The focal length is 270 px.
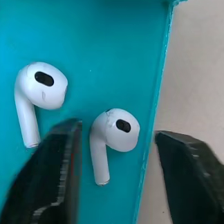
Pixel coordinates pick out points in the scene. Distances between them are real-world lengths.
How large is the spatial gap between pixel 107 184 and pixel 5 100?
0.184 feet

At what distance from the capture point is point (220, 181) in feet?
0.228

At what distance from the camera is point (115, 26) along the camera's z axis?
106 mm

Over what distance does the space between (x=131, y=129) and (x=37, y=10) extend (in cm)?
5.9

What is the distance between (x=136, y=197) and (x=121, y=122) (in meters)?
0.038

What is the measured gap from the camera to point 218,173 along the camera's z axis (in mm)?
72

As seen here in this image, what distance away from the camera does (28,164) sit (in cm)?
7.6

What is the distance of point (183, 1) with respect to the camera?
0.105 meters

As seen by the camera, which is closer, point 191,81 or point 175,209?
point 175,209

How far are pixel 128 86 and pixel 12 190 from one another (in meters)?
0.063

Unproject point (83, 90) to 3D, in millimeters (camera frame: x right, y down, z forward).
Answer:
(-12, -9, 110)

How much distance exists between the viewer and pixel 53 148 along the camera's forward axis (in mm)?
85

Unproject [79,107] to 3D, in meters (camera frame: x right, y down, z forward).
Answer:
(-0.014, -0.002, 0.112)

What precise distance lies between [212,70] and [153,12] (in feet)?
0.116

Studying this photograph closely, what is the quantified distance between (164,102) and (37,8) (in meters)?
0.063

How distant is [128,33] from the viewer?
0.107 meters

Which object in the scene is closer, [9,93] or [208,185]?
[208,185]

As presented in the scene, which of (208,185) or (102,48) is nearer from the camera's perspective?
(208,185)

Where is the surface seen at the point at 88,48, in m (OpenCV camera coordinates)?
(-0.009, -0.025, 0.107)

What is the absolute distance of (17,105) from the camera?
0.103 m

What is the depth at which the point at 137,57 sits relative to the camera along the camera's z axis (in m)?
0.110
